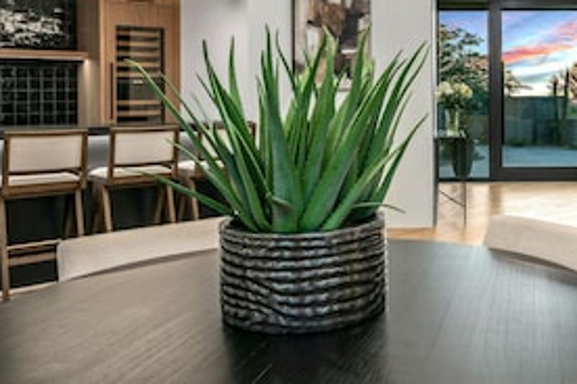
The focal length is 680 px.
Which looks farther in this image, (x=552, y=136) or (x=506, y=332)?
(x=552, y=136)

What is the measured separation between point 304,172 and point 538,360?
0.50 meters

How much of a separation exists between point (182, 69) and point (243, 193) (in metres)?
5.14

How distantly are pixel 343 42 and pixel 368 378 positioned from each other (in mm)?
4597

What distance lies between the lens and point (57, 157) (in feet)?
13.4

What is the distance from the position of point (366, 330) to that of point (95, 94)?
216 inches

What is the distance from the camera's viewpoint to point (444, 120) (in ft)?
26.1

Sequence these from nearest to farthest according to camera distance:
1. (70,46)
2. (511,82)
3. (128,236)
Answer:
(128,236)
(70,46)
(511,82)

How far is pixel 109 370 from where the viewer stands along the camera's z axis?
1.13 m

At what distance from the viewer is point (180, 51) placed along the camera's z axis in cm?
621

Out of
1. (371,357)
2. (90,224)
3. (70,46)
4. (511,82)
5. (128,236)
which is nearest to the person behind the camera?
(371,357)

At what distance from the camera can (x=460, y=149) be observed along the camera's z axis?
21.5 ft

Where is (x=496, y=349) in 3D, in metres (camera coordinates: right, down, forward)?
(0.33, 0.25, 1.08)

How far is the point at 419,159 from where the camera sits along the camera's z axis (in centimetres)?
549

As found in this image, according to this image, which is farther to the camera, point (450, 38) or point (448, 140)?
point (450, 38)

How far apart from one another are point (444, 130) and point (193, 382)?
7.28 meters

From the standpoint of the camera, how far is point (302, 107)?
122 centimetres

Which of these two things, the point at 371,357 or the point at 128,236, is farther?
the point at 128,236

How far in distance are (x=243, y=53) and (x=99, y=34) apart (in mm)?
1558

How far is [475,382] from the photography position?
97cm

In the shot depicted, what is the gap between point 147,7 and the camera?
20.1ft

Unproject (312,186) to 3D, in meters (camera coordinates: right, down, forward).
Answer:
(0.05, -0.01, 1.23)

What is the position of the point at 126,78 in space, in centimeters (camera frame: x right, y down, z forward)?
(-136, -101, 624)
